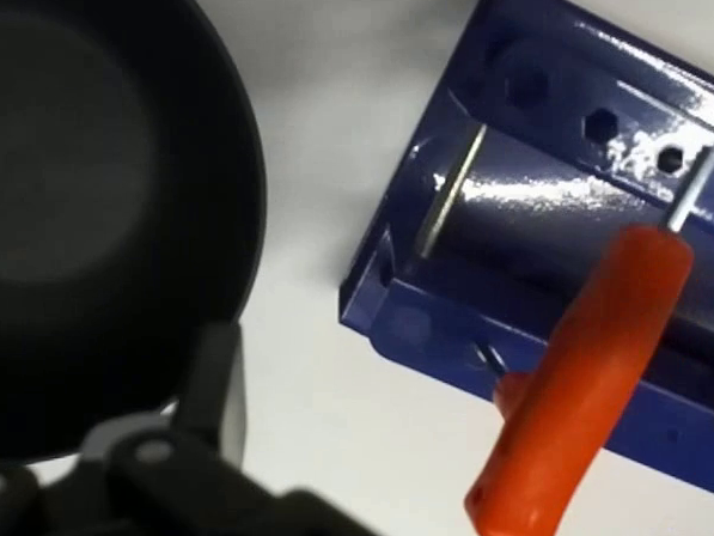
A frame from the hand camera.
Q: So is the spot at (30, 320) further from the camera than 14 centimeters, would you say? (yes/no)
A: yes
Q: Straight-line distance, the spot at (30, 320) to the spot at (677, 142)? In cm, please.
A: 24.2 centimeters
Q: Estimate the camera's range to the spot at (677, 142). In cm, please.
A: 27.5 centimeters
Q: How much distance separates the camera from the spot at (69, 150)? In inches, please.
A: 13.0 inches
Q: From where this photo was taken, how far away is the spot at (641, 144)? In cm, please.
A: 27.7 centimeters
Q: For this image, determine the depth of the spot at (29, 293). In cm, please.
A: 34.2 centimeters
